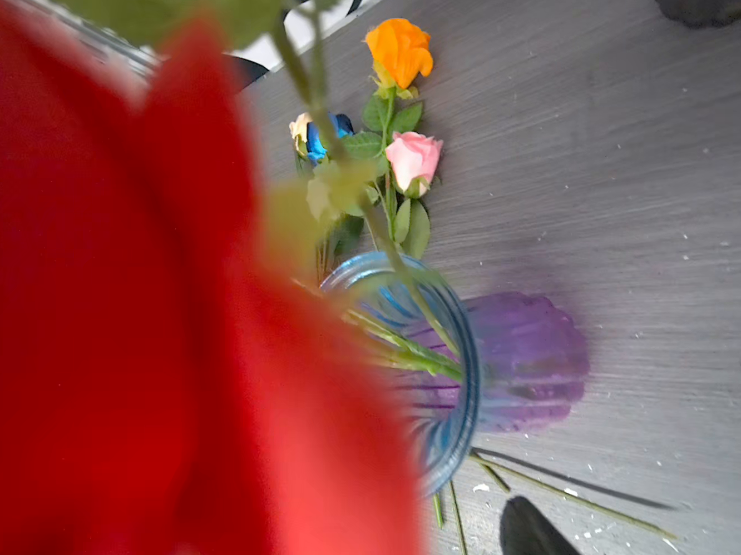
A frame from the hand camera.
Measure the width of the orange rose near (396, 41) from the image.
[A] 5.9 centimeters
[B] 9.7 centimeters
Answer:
A
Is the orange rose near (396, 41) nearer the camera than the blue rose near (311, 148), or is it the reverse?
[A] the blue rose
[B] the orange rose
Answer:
B
